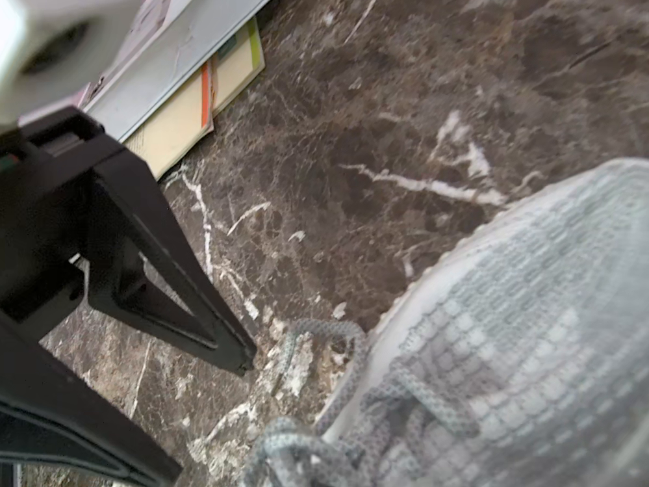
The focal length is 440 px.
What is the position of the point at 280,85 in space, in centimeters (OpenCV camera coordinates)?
(-3.5, -11.4, 35.4)

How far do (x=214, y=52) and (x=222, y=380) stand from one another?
12.44 inches

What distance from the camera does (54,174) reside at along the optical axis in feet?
0.438

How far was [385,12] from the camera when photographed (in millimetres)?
309

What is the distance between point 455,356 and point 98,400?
10.5cm

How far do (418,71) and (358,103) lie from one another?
0.040 meters

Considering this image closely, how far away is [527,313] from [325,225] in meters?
0.142

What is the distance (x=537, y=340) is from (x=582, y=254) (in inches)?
1.12

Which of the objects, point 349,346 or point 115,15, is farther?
point 349,346

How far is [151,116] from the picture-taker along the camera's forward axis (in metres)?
0.461

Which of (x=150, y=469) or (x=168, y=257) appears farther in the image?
(x=168, y=257)

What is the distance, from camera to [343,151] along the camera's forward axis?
27.7 cm

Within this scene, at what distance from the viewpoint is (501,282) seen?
14.2cm

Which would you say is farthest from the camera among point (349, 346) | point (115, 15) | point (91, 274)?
point (349, 346)

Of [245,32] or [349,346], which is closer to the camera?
[349,346]

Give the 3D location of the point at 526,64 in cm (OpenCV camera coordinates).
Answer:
(9.6, -7.9, 22.3)

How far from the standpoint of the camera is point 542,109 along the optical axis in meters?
0.208

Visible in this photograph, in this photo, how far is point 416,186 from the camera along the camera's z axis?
9.15 inches

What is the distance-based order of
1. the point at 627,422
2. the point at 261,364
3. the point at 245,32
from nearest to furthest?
the point at 627,422, the point at 261,364, the point at 245,32

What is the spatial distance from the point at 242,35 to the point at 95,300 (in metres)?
0.317

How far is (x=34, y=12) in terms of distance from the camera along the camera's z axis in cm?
7.0

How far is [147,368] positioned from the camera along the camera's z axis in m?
0.309

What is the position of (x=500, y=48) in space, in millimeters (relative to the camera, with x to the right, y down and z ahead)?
(89, -91, 237)
